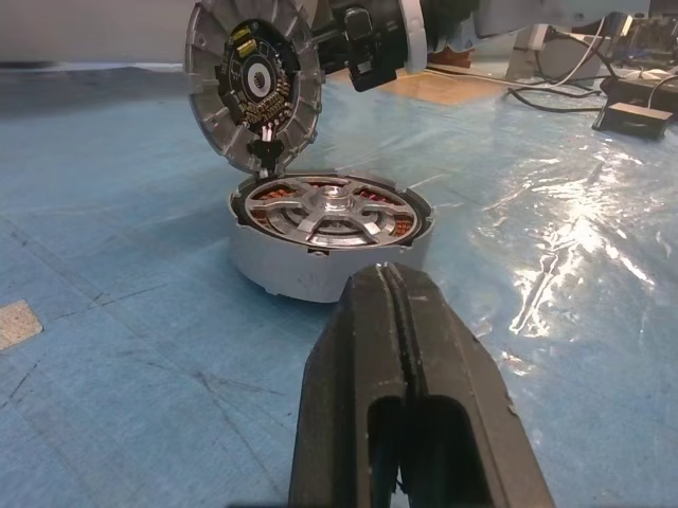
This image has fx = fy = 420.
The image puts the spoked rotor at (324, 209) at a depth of 0.186 metres.
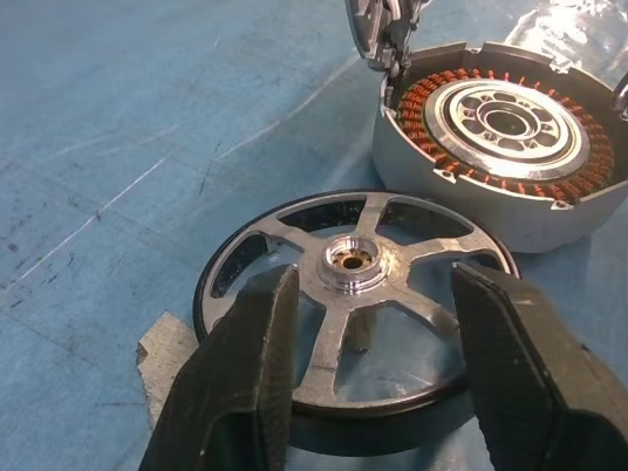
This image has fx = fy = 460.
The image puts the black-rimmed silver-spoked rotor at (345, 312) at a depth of 0.105 metres.
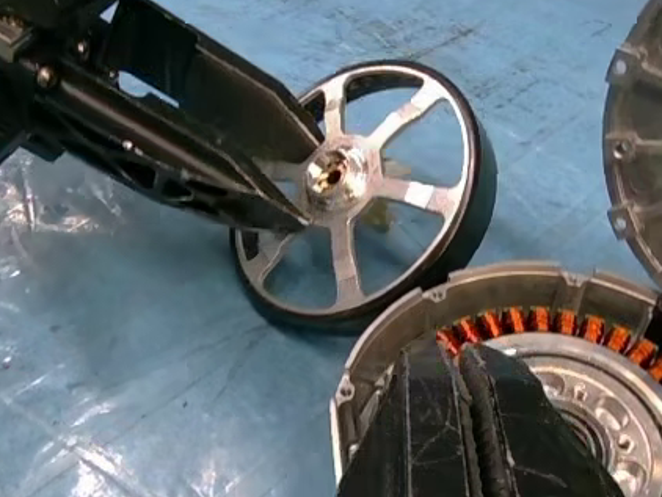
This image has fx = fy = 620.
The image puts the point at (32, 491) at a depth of 0.157 metres.
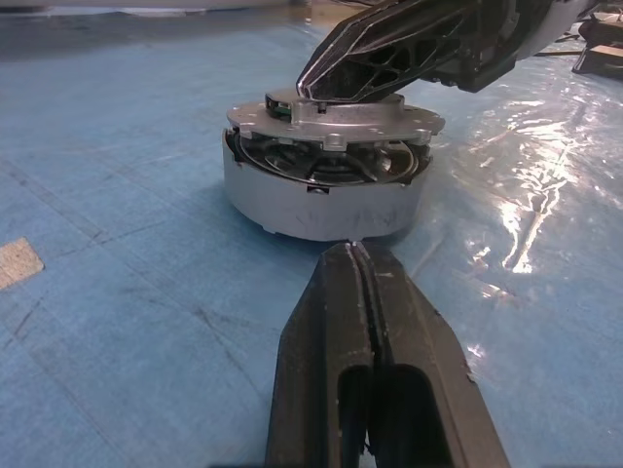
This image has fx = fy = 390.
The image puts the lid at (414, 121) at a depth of 0.151 metres.
